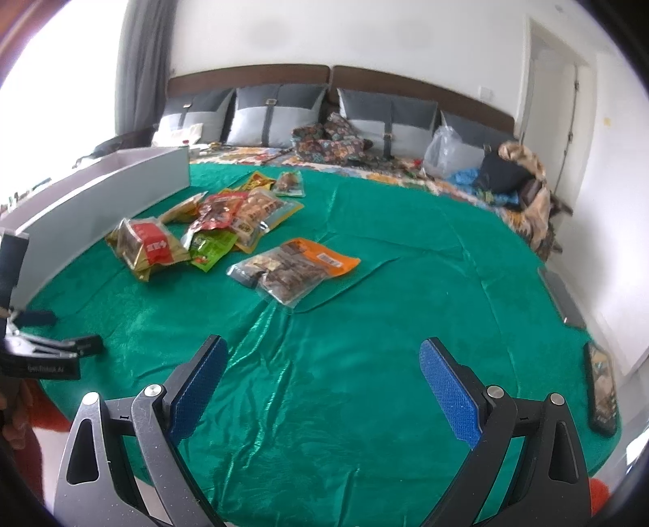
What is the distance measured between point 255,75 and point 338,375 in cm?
173.8

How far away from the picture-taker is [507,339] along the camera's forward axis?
0.225 m

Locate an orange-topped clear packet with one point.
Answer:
(294, 270)

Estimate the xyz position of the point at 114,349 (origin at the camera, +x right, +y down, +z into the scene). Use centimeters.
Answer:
(-19.2, 7.6, 16.5)

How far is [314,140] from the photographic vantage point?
1086 millimetres

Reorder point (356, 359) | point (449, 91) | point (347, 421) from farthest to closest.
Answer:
1. point (449, 91)
2. point (356, 359)
3. point (347, 421)

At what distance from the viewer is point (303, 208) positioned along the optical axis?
17.15 inches

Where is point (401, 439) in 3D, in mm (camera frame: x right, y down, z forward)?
(58, 123, 144)

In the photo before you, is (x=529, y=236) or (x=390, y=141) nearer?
(x=529, y=236)

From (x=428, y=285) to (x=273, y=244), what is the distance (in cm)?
20.9

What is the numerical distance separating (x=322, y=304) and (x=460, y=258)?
0.827 feet

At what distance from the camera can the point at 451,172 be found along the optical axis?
1.149 metres

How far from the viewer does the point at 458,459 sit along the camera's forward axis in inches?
4.94

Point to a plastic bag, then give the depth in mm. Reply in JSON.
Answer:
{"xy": [444, 156], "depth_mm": 1121}

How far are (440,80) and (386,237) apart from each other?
4.903 feet

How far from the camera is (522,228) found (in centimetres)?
87.1

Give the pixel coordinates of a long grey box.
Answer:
(102, 203)

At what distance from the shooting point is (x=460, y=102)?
1.113 m

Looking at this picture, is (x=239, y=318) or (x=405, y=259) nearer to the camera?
(x=239, y=318)

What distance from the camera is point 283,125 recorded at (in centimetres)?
121.2
